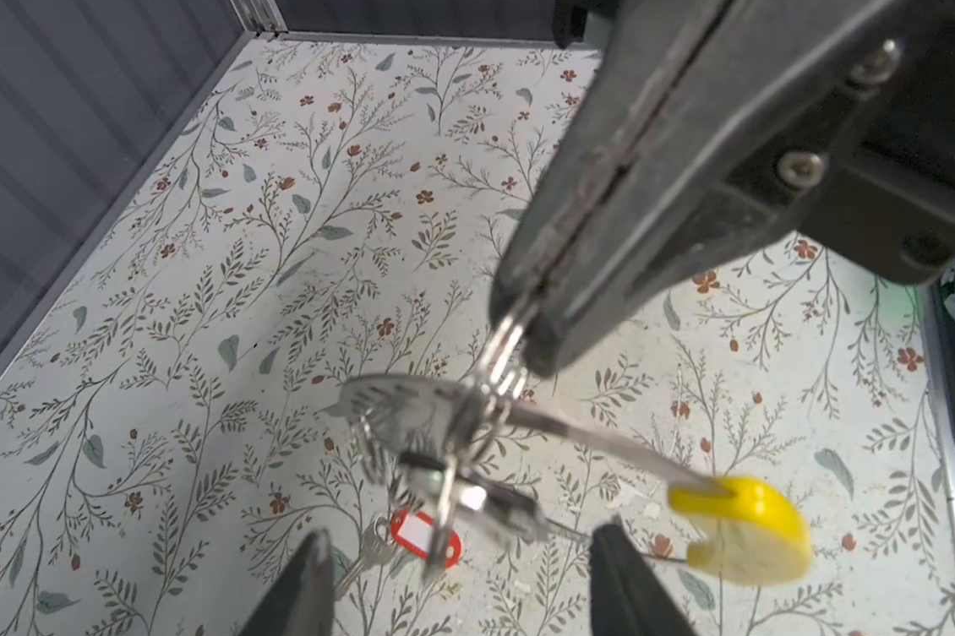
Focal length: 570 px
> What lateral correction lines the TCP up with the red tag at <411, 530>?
Close to 0.028 m left.
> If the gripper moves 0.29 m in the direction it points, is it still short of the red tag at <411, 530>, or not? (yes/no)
no
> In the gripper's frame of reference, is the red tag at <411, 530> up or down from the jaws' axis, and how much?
The gripper should go 0.236 m down.
